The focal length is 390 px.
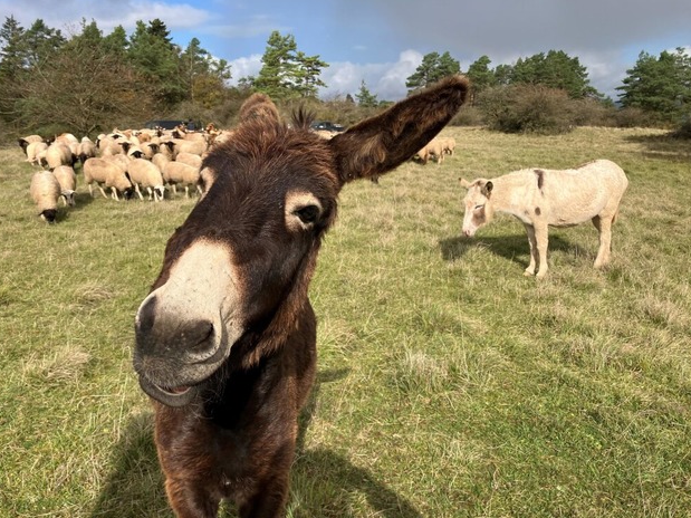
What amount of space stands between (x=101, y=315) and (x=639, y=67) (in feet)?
294

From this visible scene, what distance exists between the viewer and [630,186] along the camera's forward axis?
16700mm

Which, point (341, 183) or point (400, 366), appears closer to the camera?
point (341, 183)

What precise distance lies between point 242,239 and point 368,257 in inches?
275

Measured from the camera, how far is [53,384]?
166 inches

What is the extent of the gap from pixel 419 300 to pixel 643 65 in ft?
280

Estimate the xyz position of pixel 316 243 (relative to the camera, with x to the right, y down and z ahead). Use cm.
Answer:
(-16, -9, 217)

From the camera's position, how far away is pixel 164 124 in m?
34.6

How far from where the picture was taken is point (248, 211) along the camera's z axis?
169cm

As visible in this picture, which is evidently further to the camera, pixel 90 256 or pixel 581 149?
pixel 581 149

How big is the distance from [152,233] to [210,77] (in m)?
60.9

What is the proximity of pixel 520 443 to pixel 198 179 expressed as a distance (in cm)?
376

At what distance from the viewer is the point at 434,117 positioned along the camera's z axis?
2129mm

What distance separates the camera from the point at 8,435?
141 inches

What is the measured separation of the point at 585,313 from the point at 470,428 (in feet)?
11.4

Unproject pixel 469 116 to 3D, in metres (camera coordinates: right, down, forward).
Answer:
(17.28, -19.88, 54.16)

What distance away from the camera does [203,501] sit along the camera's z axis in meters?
2.11

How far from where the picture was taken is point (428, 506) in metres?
3.19

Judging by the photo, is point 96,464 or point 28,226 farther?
point 28,226

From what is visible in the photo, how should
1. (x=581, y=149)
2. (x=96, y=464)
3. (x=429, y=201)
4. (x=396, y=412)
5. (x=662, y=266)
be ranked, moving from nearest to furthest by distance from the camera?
1. (x=96, y=464)
2. (x=396, y=412)
3. (x=662, y=266)
4. (x=429, y=201)
5. (x=581, y=149)

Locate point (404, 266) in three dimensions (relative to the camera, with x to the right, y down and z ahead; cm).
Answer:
(125, 15, 818)

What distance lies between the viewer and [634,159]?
2321cm

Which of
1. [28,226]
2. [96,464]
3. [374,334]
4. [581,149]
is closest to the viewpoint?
[96,464]
